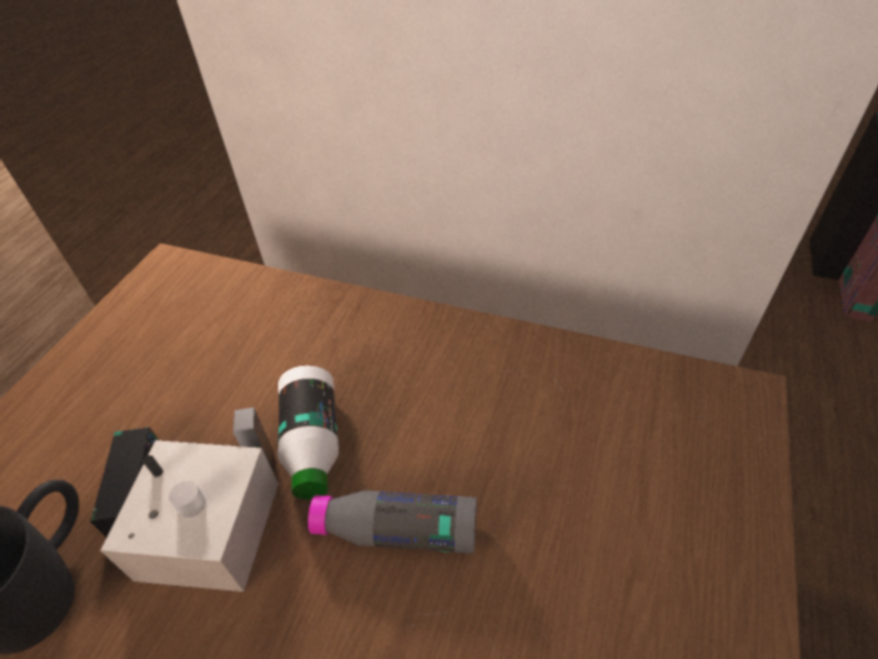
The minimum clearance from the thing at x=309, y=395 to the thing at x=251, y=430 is 0.012 meters.
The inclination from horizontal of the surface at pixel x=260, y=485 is 90°.
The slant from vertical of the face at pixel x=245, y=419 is 90°.
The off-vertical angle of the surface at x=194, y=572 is 0°.
